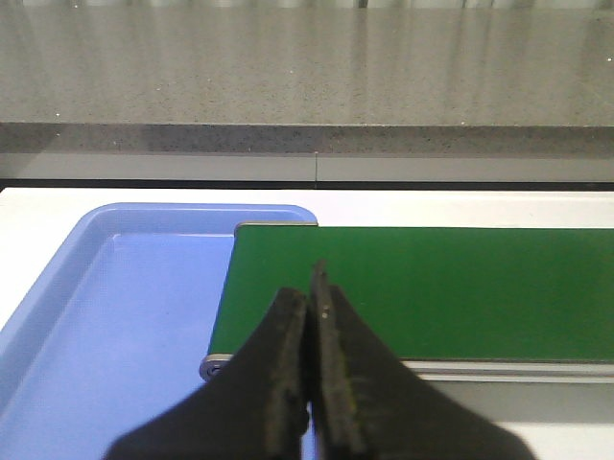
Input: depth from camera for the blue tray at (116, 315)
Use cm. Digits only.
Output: 44.0
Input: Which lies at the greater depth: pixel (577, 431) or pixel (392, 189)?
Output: pixel (392, 189)
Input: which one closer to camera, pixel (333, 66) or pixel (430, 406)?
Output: pixel (430, 406)
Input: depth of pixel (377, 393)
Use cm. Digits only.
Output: 7.0
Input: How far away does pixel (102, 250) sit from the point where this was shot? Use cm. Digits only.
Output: 51.7
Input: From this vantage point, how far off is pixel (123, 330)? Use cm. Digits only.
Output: 42.6
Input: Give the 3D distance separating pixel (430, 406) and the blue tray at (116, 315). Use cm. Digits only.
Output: 42.7
